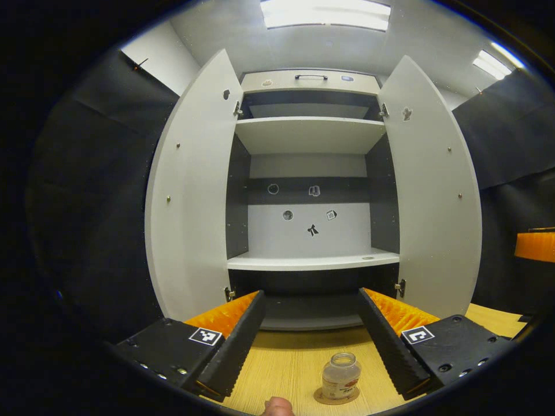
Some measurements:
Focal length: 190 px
What is the distance between the camera and the spot at (373, 167) in m? Number only.
Answer:
0.591
Figure out the depth difference between the spot at (406, 111) and the closer spot at (433, 270)
Answer in m. Number only.
Answer:
0.063
Need depth of the spot at (447, 130) from the camera. Answer in m. Number only.
Answer:
0.190
The spot at (360, 106) — depth in m? Number only.
Answer:
0.532
Along the viewing direction, how far away is the spot at (412, 334) in m? Number only.
Answer:
0.050
Estimate the camera's range to the spot at (316, 312). Answer in m. Number only.
Answer:
0.487
